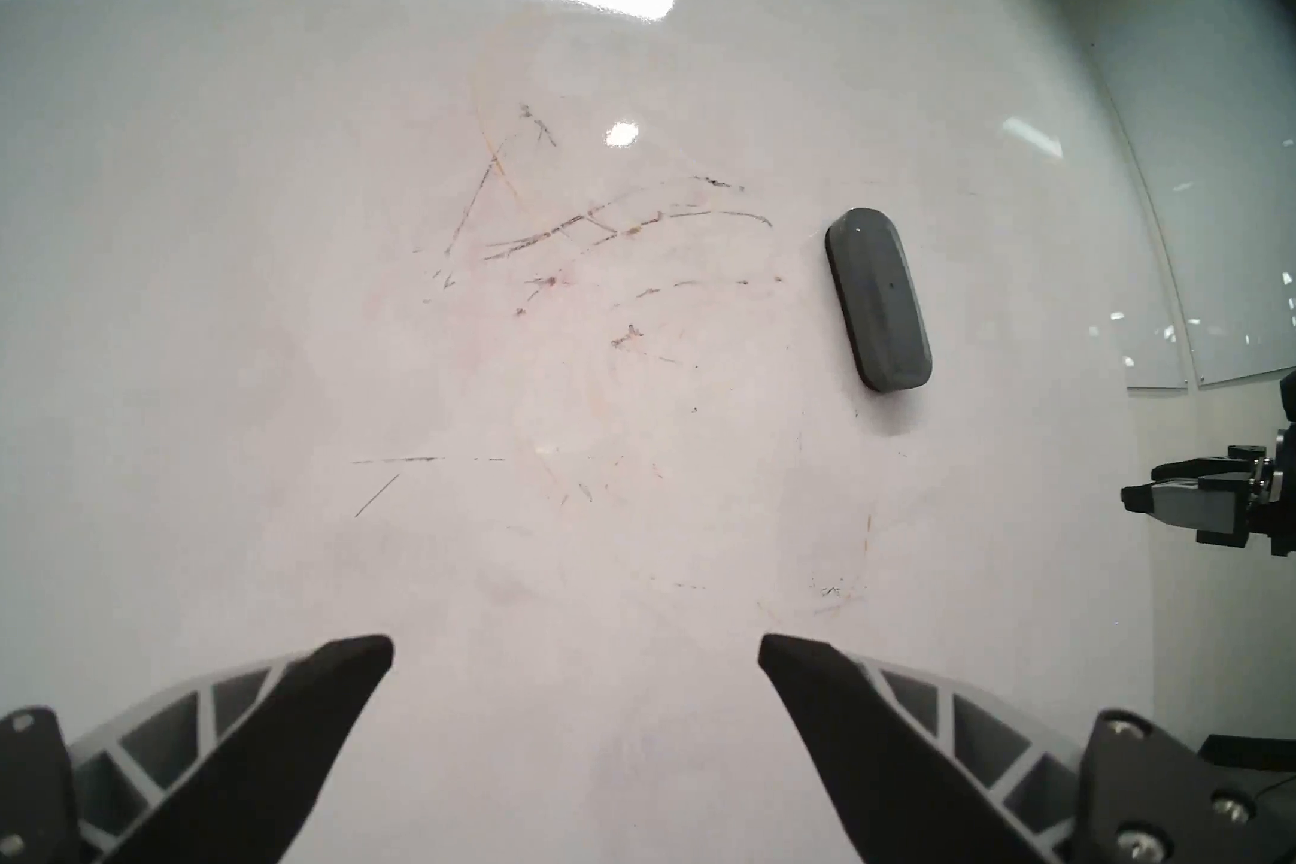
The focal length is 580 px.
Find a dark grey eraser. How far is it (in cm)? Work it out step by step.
Location: (866, 255)
Edges: (854, 209), (902, 389)
Apparent size = √((902 - 854)² + (389 - 209)²) = 186 px
True size ≈ 12.4 cm
Distance from the camera = focal length · true size / apparent size = 580 · 12.4 / 186 = 38.7 cm
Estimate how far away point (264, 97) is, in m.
0.246
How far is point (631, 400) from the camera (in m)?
0.311
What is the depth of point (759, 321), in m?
0.351
